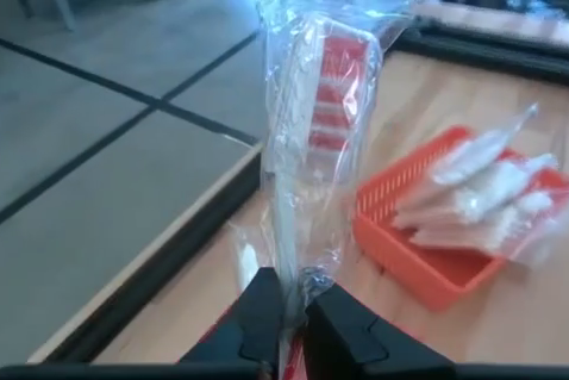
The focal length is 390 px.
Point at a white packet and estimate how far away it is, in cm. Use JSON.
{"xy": [476, 153], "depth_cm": 29.5}
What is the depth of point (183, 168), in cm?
182.7
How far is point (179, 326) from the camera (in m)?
0.32
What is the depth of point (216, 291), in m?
0.34
